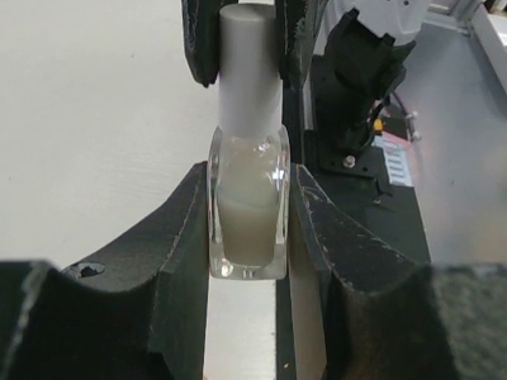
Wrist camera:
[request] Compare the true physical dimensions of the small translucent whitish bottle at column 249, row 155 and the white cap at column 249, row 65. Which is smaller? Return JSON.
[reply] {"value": "white cap"}
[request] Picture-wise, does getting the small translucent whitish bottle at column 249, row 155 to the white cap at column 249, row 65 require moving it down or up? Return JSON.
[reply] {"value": "up"}
